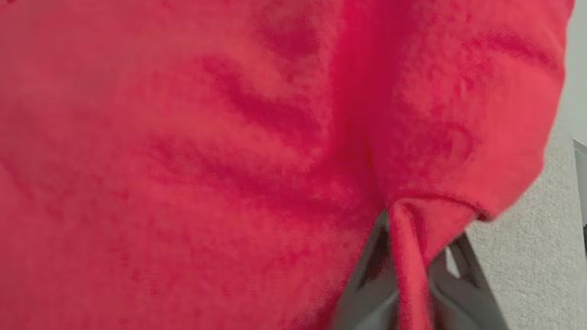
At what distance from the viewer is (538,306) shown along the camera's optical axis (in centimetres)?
20.8

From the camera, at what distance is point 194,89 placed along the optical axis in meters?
0.128

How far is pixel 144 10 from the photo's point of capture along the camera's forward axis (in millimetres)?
144

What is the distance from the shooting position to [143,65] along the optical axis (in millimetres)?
131

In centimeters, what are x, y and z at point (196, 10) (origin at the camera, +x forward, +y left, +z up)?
(14.0, 2.6, 4.3)

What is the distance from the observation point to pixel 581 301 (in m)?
0.227

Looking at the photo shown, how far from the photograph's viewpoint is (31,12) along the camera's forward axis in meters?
0.148

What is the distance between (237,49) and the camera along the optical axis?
5.09 inches

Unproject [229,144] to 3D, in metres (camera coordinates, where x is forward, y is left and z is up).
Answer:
(0.122, 0.015, 0.005)

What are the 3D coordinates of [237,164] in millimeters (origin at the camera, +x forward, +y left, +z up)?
(121, 13, 0)

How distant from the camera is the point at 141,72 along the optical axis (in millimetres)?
130

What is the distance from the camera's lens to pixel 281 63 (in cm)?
12.5
